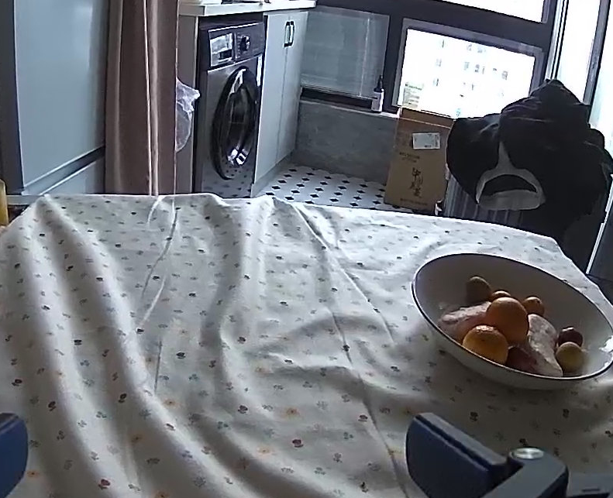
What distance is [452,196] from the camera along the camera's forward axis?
1.577m

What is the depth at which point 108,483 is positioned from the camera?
0.310 metres

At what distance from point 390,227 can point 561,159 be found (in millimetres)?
837

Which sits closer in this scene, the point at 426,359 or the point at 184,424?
the point at 184,424

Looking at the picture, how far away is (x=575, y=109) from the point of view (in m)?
1.371

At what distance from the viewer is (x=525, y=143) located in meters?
1.383

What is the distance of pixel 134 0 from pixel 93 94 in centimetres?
25.5

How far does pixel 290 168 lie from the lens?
3.067 meters

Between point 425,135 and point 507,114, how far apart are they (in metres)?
1.266

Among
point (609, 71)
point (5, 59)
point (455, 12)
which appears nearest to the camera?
point (5, 59)

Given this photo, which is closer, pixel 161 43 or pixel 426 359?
pixel 426 359

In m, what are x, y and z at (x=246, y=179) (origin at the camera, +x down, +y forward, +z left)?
(-0.296, 2.425, 0.252)

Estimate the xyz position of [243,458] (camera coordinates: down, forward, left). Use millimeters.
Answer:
(136, 358, 39)

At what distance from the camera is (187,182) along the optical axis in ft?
6.245

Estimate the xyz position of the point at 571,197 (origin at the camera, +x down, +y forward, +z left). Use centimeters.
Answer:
(-13.5, 135.9, -68.0)

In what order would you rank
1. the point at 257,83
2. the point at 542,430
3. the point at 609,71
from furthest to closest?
the point at 257,83 → the point at 609,71 → the point at 542,430

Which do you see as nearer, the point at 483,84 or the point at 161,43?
the point at 161,43

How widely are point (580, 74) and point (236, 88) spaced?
140.5 centimetres

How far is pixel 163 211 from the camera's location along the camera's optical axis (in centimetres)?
68.9

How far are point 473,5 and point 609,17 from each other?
1.036 metres

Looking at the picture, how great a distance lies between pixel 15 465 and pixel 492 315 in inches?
17.44

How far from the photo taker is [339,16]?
294.3 cm

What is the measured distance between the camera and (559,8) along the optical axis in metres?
2.512
